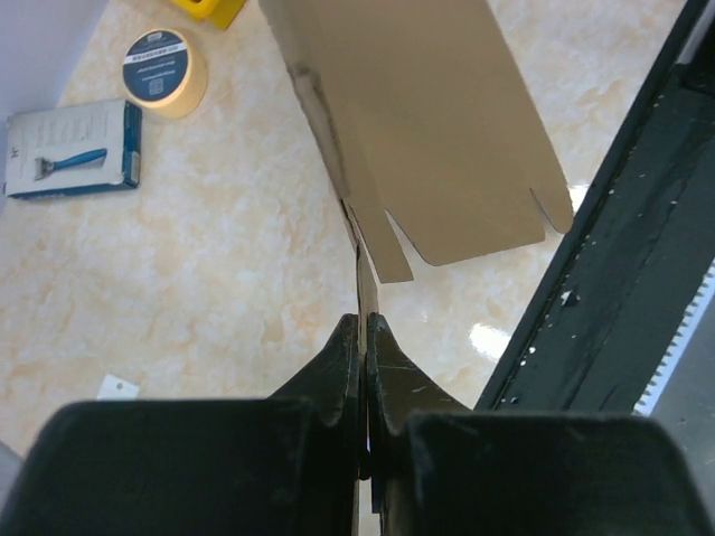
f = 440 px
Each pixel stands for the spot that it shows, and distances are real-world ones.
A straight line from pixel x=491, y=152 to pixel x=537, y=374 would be 9.4 inches long.
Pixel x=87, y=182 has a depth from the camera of 22.4 inches.
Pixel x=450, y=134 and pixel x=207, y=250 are 12.8 inches apart.
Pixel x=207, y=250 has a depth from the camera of 21.9 inches.
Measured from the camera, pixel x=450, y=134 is 17.9 inches away.
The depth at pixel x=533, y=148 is 18.4 inches.
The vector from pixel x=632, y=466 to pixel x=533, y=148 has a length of 19.3 inches.
